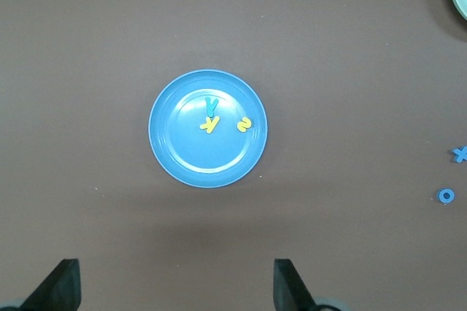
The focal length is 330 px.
In the plane normal to the approach direction, the tool must move to align with the blue plate at column 208, row 120 by 2.6 centimetres right and 6.3 centimetres up.
The approach-axis offset between the TCP and the blue plate at column 208, row 120 is 40.0 centimetres.
